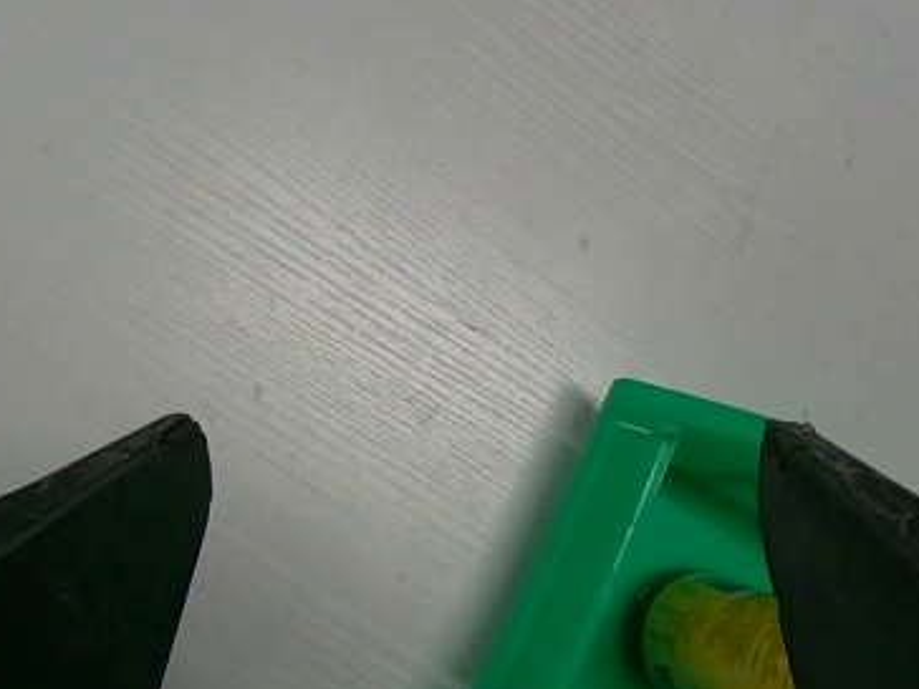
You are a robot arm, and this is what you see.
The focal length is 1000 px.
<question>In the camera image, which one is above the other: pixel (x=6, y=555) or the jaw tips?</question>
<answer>The jaw tips</answer>
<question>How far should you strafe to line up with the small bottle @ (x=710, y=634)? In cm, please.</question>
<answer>6.4 cm to the right</answer>
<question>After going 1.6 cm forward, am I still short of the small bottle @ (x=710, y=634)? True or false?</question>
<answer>True</answer>
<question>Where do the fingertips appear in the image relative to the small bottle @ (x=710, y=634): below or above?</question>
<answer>Above</answer>
